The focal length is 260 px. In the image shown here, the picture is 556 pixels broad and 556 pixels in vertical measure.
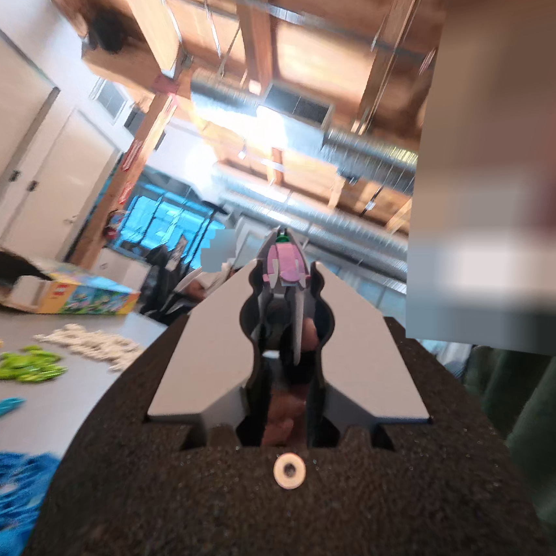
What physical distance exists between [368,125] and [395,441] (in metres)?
3.506

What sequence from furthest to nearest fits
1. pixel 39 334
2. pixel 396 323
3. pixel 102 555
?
pixel 39 334 → pixel 396 323 → pixel 102 555

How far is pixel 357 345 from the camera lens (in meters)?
0.080

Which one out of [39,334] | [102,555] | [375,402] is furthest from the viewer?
[39,334]

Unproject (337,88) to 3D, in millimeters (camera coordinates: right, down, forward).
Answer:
(687, -2112, 3022)

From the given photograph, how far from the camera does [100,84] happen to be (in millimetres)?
3993

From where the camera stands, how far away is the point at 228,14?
2.707 metres

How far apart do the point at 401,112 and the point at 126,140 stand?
4.416 meters

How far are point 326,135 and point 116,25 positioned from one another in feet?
10.289

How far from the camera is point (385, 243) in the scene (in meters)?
4.761

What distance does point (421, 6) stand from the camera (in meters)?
2.073

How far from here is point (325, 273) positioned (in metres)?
0.119

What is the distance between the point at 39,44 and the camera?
3233 millimetres

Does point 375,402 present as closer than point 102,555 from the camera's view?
No

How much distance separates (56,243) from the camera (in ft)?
14.351

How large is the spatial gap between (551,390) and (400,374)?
21.0 centimetres

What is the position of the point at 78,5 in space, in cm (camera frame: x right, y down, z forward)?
(-231.5, -317.4, 330.8)

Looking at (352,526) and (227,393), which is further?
(227,393)

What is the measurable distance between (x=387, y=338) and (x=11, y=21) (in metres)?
4.810

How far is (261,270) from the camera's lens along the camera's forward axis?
0.131 m

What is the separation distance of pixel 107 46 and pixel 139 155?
145.0 centimetres

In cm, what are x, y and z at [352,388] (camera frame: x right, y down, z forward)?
(2.0, 2.9, 6.7)
